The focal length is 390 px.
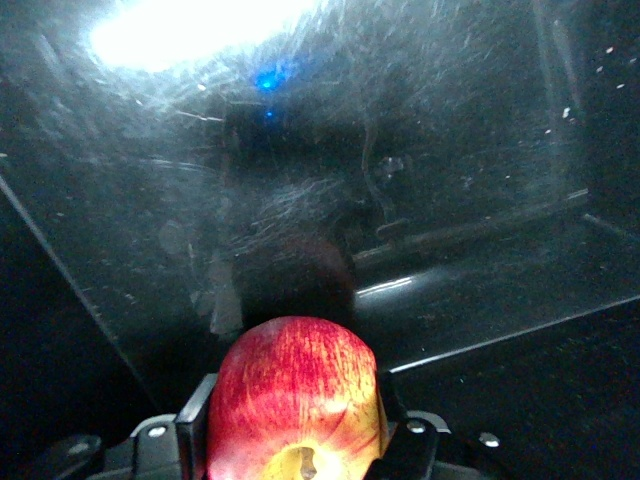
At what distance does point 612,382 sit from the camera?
0.175m

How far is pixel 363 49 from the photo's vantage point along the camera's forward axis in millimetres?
141

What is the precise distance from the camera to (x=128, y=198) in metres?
0.157

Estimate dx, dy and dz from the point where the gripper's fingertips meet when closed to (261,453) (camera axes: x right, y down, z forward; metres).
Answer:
(-0.010, 0.005, -0.040)

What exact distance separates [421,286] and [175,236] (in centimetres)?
11.5

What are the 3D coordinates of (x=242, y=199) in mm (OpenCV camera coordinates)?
(-34, -19, 162)

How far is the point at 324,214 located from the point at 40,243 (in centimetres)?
11.8

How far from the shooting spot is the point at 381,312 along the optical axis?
0.627 ft

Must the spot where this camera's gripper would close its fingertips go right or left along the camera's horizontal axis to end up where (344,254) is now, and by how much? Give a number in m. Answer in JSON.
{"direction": "right", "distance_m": 0.020}

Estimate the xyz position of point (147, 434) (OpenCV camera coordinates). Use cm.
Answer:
(-5.1, 5.5, 11.1)

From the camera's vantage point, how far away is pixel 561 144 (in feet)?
0.535

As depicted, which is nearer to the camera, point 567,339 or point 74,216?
point 74,216

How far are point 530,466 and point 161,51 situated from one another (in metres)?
0.168

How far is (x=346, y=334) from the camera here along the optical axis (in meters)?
0.158

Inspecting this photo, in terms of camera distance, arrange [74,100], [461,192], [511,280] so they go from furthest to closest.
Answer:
[511,280]
[461,192]
[74,100]

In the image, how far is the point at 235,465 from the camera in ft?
0.408

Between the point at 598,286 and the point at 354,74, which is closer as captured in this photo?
the point at 354,74

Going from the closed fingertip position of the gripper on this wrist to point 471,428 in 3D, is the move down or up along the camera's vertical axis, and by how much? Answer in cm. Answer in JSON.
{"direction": "down", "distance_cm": 2.3}

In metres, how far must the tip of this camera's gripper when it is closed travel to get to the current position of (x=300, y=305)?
0.039

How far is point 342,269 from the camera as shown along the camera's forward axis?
0.586ft

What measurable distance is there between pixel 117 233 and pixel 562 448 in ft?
0.678

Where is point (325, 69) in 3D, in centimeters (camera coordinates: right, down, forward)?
(0.1, -6.4, 14.2)

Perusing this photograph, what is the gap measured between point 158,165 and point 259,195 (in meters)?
0.041

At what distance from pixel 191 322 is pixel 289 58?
0.407 feet

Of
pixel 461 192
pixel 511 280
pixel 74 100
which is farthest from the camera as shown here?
pixel 511 280

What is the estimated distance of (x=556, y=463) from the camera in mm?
156

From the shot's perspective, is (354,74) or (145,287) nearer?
(354,74)
